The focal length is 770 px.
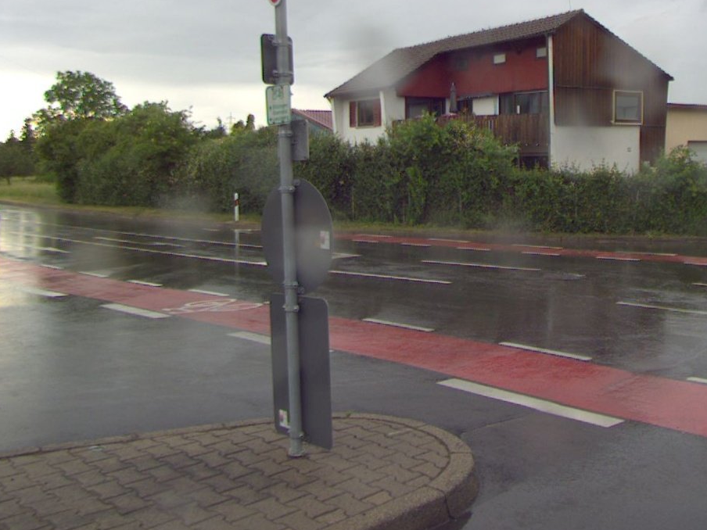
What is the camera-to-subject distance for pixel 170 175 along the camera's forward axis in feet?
121

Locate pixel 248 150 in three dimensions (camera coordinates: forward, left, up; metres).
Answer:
(31.61, 4.29, 4.53)

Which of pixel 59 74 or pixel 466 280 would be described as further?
pixel 59 74

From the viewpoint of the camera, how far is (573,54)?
3178cm

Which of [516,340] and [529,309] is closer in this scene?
[516,340]

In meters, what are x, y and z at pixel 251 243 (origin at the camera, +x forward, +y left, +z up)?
(4.09, 0.53, 0.11)

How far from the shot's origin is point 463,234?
79.0ft

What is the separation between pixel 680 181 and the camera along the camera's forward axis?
22052mm

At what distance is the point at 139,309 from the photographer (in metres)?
9.80

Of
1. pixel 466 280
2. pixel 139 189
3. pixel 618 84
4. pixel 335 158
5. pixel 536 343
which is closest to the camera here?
pixel 536 343

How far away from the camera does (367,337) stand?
7.97m

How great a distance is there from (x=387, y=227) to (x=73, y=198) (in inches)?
989

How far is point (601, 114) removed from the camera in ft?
108

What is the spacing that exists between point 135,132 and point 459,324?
63.6 feet

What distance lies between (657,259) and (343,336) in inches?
665

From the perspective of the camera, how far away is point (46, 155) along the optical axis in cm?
4504

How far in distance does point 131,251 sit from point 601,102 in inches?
937

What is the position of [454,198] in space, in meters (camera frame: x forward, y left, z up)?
(25.02, -3.33, 2.09)

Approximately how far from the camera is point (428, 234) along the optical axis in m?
25.8

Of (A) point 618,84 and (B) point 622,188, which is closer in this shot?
(B) point 622,188

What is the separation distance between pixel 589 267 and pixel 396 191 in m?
7.42

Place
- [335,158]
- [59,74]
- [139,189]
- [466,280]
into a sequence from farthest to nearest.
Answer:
[59,74] → [139,189] → [335,158] → [466,280]

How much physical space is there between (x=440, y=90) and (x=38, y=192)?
90.4 ft
